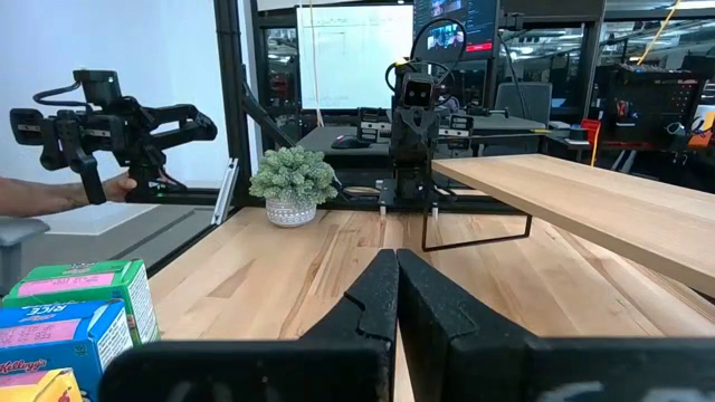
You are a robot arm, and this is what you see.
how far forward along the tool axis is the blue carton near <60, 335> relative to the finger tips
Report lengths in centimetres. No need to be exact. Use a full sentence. Along the gripper's pointing direction, the blue carton near <60, 335> lies ahead of the fingertips by 6 centimetres.
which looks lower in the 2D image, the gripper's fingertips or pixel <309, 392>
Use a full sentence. Pixel <309, 392> is lower in the 2D image.
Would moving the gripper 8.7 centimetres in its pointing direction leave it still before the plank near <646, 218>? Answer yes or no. Yes
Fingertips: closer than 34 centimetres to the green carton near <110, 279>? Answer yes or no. Yes
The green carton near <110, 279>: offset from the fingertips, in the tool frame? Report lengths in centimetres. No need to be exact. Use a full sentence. It's 19 centimetres left, 9 centimetres down and 13 centimetres forward in the gripper's frame.
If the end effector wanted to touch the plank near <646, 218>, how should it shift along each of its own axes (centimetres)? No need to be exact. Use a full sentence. It's 22 centimetres right, 6 centimetres down and 18 centimetres forward in the gripper's frame.
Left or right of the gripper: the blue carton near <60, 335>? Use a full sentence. In the photo, the blue carton near <60, 335> is found to the left of the gripper.
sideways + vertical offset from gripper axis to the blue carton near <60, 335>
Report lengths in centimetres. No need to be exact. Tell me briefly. Move the gripper 18 centimetres left and 8 centimetres down.
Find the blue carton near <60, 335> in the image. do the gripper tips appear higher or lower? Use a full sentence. In the image, the gripper tips appear higher than the blue carton near <60, 335>.
